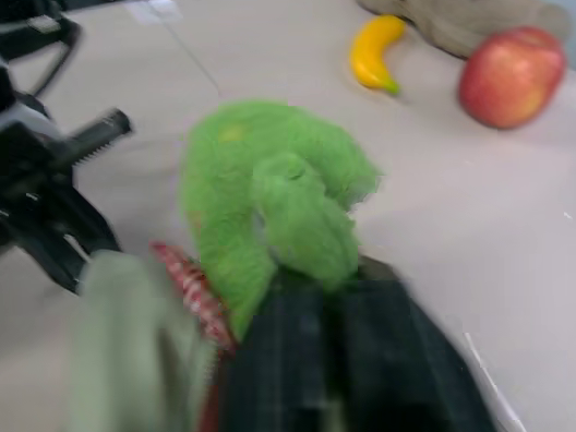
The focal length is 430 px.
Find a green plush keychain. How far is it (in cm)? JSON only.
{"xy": [274, 178], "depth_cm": 8.8}
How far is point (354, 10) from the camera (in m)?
0.54
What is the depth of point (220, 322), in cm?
10.2
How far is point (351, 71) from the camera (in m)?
0.45
